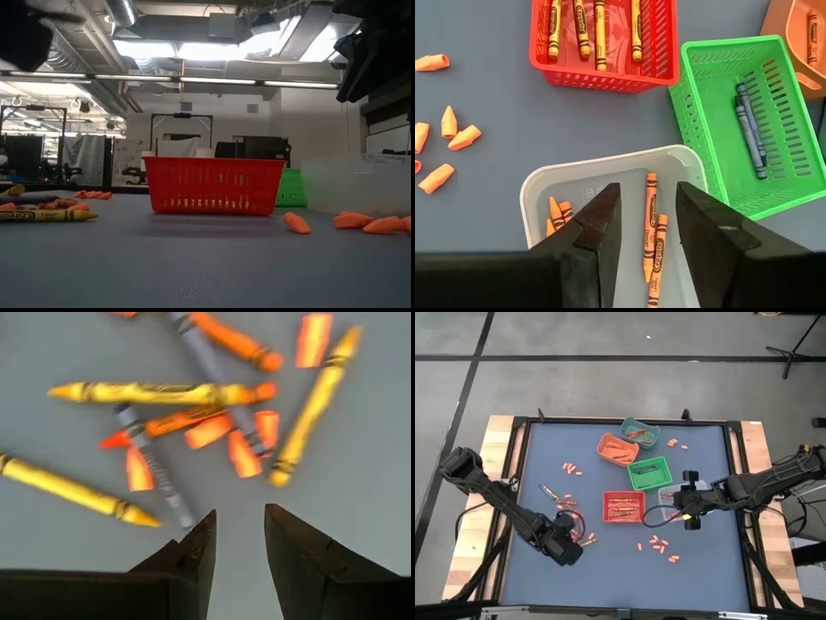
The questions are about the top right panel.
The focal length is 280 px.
| pixel x=607, y=189 distance from lens | 98 millimeters |
| depth of pixel x=637, y=175 | 254 millimeters |
| pixel x=469, y=115 distance from lens | 226 millimeters |
